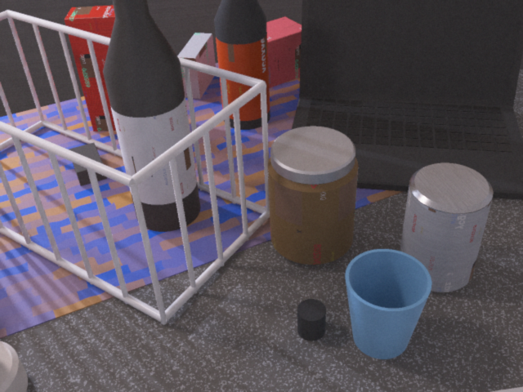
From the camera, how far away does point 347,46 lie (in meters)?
0.84

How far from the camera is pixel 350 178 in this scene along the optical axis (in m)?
0.56

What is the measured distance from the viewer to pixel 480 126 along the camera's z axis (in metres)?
0.79

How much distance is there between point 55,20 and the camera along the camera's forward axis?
3.746ft

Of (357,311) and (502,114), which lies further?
(502,114)

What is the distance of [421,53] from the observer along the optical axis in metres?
0.82

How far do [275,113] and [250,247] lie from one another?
0.28m

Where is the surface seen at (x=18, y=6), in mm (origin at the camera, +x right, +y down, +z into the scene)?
(-460, -358, 1117)

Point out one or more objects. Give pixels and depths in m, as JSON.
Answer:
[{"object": "cap", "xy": [311, 319], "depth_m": 0.527}, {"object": "laptop", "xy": [416, 86], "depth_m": 0.839}]

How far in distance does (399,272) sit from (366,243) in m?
0.12

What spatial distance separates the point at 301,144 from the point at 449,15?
364mm

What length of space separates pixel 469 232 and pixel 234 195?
276 millimetres

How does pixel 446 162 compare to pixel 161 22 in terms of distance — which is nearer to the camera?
pixel 446 162

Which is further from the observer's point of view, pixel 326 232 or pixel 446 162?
pixel 446 162

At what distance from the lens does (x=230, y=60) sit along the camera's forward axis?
0.77 m

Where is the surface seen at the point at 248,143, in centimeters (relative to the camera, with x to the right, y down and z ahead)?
(-1.8, -7.2, 80.4)

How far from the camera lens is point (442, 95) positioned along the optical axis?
0.84 m

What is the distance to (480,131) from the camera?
0.78 meters
